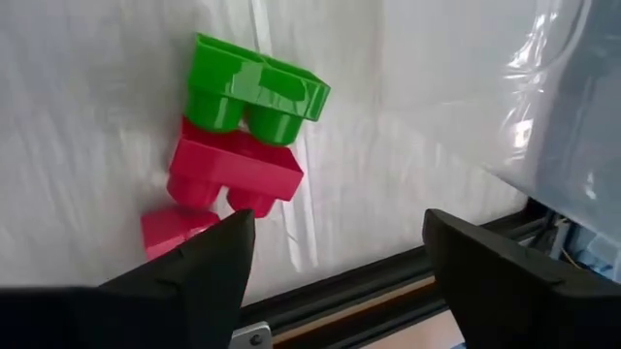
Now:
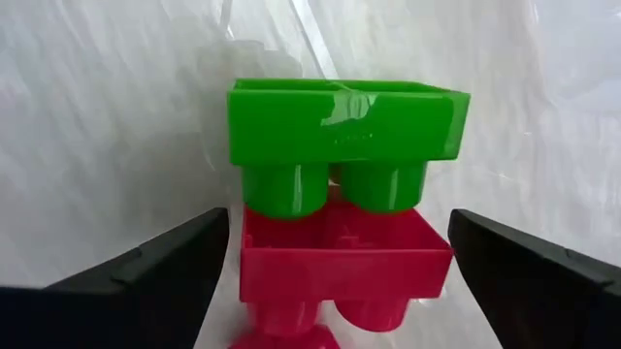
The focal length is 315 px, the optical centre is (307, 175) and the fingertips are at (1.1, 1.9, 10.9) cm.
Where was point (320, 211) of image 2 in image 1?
[231, 133]
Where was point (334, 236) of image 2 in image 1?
[237, 149]
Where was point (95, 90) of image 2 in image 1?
[93, 6]
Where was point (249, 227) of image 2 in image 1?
[184, 129]
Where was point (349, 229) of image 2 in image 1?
[247, 148]
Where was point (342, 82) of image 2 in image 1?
[265, 57]
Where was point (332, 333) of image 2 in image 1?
[219, 217]
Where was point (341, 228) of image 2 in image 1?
[242, 145]
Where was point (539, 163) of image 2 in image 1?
[373, 145]
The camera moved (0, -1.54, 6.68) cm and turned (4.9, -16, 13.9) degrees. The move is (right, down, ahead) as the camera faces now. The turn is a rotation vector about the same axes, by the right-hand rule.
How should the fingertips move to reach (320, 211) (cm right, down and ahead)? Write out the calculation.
Same point in image 1: (231, 133)
Lens distortion: small
With the camera's turn undone = (231, 133) rotated by (-4.9, 16, -13.9) degrees = (315, 169)
Disparity in y = 169 - 211 = -42 px
Pixels from centre = 169 - 175 = -6 px
Depth = (focal length · move down - pixels from centre · move ahead) / disparity = (315 · (-1.54) - (-6) · 6.68) / (-42) = (-485.1 - (-40.08)) / (-42) = -445.02 / (-42) = 10.6 cm
Right of the camera = (x - centre x) · depth / focal length = (320 - 307) · 10.6 / 315 = 0.4 cm
Down from the camera = (y - centre y) · depth / focal length = (211 - 175) · 10.6 / 315 = 1.2 cm
From the fingertips = (right, down, depth) - fingertips = (0.4, 1.2, 10.6) - (1.1, 1.9, 10.9) = (-0.7, -0.7, -0.3) cm
Is that point where the fingertips would close? yes
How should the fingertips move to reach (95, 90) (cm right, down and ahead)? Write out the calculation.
Same point in image 1: (93, 6)
Lens distortion: small
With the camera's turn undone = (93, 6) rotated by (-4.9, 16, -13.9) degrees = (183, 96)
Disparity in x = 183 - 95 = 88 px
Pixels from centre = 183 - 307 = -124 px
Depth = (focal length · move right - pixels from centre · move ahead) / disparity = (315 · 0 - (-124) · 6.68) / 88 = (0 - (-828.32)) / 88 = 828.32 / 88 = 9.4 cm
Right of the camera = (x - centre x) · depth / focal length = (95 - 307) · 9.4 / 315 = -6.3 cm
Down from the camera = (y - centre y) · depth / focal length = (90 - 175) · 9.4 / 315 = -2.5 cm
From the fingertips = (right, down, depth) - fingertips = (-6.3, -2.5, 9.4) - (1.1, 1.9, 10.9) = (-7.4, -4.4, -1.5) cm
Is that point where the fingertips would close? no
